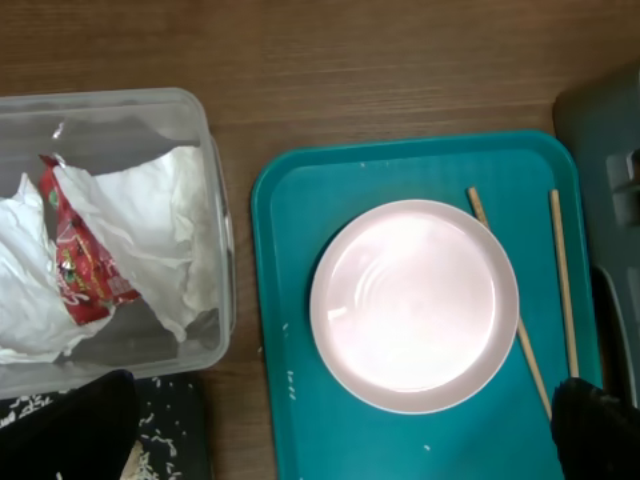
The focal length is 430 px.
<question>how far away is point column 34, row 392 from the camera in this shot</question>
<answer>~328 millimetres.</answer>
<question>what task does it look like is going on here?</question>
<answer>clearing up after a meal</answer>
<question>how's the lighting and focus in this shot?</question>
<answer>it's a bit soft and grainy, with a bright glare in the middle of the plate.</answer>
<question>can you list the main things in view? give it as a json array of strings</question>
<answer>["teal tray", "white plate", "two chopsticks", "clear plastic container", "crumpled white tissues", "red wrapper", "black surface with white bits", "dark grey object at the right edge", "wooden table", "black gripper fingers"]</answer>
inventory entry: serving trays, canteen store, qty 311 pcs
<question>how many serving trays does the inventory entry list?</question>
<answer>the entry lists 311 pcs of serving trays.</answer>
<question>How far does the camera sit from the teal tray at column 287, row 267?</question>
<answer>~389 millimetres.</answer>
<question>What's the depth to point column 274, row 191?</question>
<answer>~390 millimetres.</answer>
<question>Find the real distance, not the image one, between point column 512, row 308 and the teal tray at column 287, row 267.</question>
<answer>~207 millimetres.</answer>
